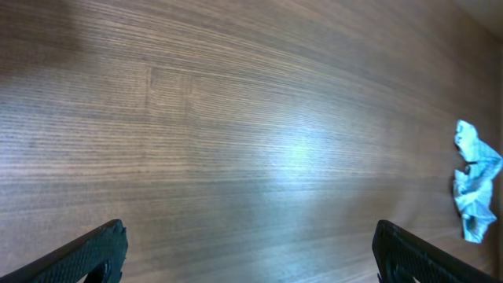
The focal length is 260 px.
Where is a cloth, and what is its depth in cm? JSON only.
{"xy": [482, 158], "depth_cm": 60.1}
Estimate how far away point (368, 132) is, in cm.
39.4
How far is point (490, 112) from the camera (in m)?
0.686
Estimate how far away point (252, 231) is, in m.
0.281
